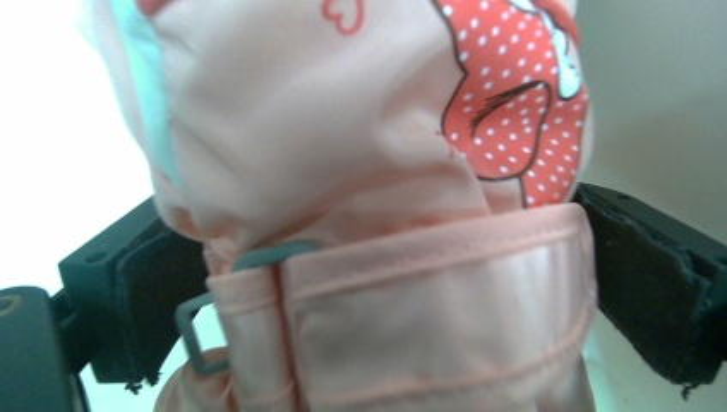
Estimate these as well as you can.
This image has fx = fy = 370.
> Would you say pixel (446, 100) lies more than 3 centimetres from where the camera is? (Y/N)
Y
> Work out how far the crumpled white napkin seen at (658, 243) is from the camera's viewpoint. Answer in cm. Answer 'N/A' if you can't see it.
N/A
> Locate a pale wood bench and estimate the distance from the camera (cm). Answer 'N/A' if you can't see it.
N/A
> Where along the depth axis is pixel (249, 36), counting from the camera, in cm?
3.5 centimetres, roughly.
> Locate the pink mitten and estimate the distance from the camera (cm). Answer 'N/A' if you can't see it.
(378, 215), 4.2 centimetres
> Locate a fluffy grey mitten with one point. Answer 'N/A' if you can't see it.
N/A
